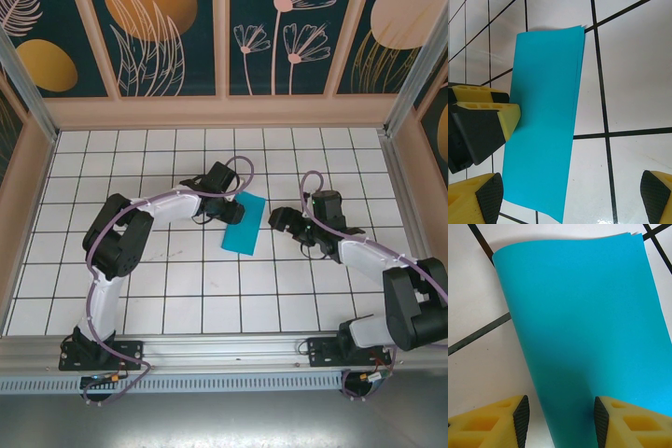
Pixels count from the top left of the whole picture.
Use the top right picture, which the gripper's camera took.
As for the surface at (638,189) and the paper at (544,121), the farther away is the paper at (544,121).
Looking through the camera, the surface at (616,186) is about 15 centimetres away.
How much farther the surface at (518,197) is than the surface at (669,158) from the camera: 11 centimetres.
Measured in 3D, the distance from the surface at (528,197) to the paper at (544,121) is 10 centimetres.
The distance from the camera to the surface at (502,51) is 28 centimetres.
